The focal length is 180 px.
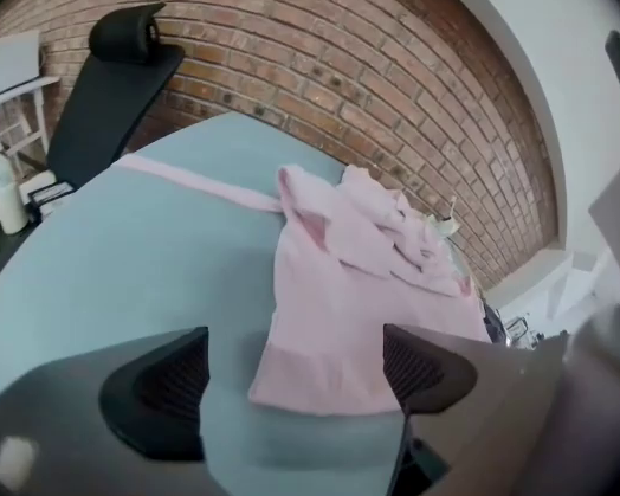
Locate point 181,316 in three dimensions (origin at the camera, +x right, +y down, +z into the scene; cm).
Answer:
(-9.1, 5.0, 10.6)

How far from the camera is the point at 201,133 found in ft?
0.897

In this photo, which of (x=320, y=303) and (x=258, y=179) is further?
(x=258, y=179)

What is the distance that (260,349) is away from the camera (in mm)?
121

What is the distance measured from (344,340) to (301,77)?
2.017 feet

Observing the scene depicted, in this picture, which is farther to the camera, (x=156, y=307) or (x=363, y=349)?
(x=363, y=349)

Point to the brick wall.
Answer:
(333, 63)

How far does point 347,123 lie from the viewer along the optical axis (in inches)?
18.99

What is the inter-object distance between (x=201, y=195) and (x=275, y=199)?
0.322 feet

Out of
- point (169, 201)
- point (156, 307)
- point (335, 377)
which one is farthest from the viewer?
point (169, 201)

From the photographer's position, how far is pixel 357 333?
0.172m

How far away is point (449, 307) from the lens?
1.049 ft

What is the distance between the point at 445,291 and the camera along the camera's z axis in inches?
13.31

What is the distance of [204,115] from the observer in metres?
0.442

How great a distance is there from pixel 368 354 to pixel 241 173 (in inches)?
11.45

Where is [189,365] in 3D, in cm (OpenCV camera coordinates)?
(-4.9, 4.9, 5.7)

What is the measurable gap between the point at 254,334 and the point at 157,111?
781 mm

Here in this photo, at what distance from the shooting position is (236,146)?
0.980ft
